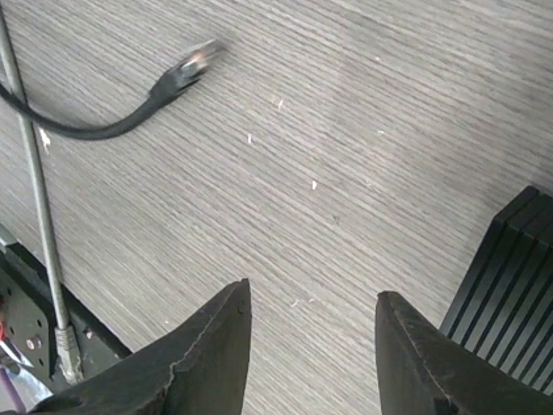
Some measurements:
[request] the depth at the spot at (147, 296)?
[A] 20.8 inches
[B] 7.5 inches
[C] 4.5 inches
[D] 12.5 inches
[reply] [D] 12.5 inches
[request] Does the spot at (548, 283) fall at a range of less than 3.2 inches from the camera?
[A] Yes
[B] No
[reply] [B] No
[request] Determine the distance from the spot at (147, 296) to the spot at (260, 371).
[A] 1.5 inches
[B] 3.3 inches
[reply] [B] 3.3 inches
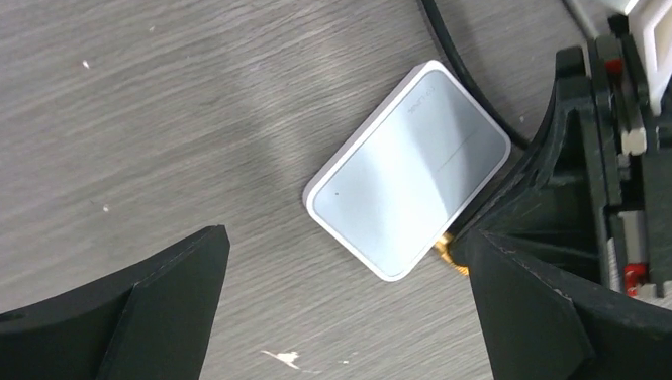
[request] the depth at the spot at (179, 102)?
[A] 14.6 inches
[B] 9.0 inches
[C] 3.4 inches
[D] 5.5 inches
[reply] [B] 9.0 inches
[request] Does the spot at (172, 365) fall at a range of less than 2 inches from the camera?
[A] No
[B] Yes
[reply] [A] No
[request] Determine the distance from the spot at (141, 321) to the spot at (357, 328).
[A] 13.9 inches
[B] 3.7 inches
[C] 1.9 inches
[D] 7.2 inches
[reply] [D] 7.2 inches
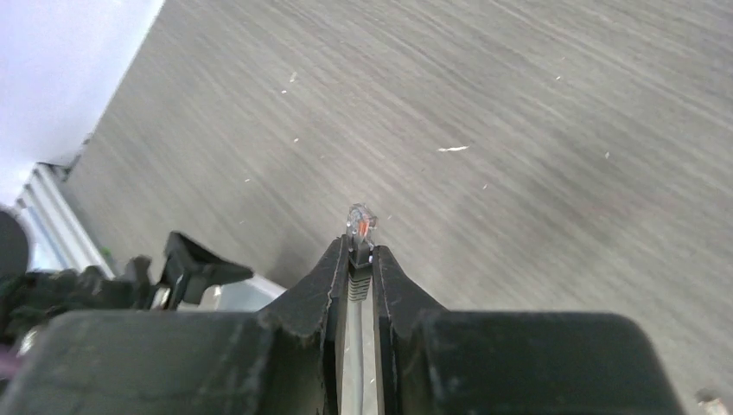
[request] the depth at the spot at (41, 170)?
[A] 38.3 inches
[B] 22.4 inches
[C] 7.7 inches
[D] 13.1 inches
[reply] [B] 22.4 inches
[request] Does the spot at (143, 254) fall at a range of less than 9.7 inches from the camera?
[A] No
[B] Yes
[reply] [A] No
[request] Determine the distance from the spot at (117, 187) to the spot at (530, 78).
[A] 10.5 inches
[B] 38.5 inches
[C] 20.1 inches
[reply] [C] 20.1 inches
